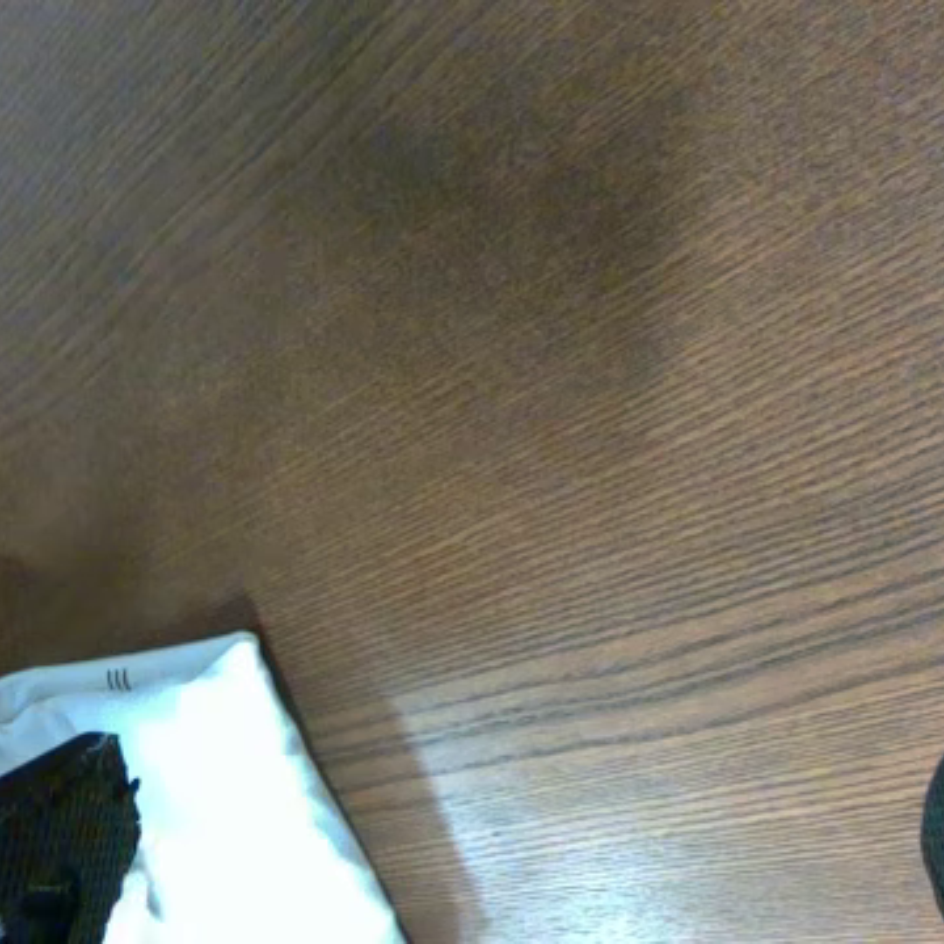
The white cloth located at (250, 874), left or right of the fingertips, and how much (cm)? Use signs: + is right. -9.3
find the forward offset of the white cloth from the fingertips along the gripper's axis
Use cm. 12.7
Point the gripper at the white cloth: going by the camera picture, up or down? down
